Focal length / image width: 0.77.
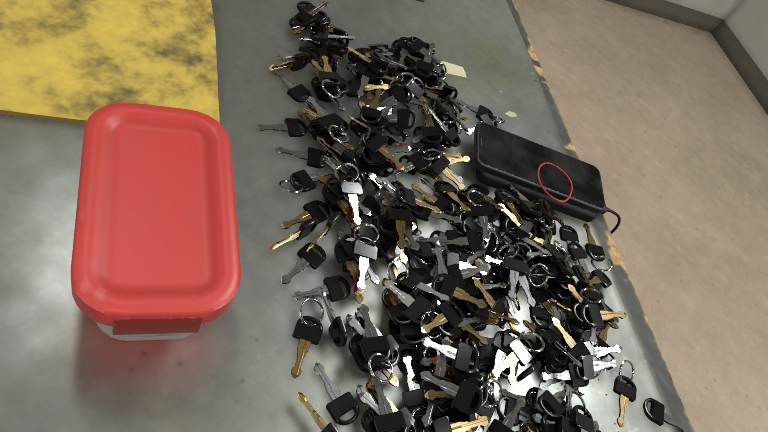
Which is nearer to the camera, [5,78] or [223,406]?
[223,406]

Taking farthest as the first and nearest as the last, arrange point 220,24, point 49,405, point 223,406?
point 220,24 > point 223,406 > point 49,405

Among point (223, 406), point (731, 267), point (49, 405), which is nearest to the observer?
point (49, 405)

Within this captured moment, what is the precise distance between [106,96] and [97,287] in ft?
0.744

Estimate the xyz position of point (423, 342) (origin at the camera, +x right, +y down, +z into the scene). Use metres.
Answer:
(0.029, 0.093, 0.436)

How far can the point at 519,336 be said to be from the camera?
48.9cm

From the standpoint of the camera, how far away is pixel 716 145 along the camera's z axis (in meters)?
2.540

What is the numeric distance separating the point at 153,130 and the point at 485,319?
29.7cm

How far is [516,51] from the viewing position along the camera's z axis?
808mm

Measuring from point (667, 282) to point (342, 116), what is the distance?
162.2 cm

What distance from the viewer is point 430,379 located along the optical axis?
429 millimetres

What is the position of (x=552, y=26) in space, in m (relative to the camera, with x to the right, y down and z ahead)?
(0.741, -0.833, 2.615)

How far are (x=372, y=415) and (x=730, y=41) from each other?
3458 mm

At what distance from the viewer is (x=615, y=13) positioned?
116.08 inches

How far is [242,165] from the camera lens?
1.704ft

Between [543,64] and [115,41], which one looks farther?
[543,64]

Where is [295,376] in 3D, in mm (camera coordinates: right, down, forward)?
(-63, 115, 425)

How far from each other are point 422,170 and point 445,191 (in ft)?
0.100

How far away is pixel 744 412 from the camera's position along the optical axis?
66.14 inches

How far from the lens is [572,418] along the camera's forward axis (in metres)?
0.463

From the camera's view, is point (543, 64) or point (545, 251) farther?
point (543, 64)

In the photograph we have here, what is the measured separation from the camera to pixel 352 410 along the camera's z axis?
42.7cm

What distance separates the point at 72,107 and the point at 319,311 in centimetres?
26.1
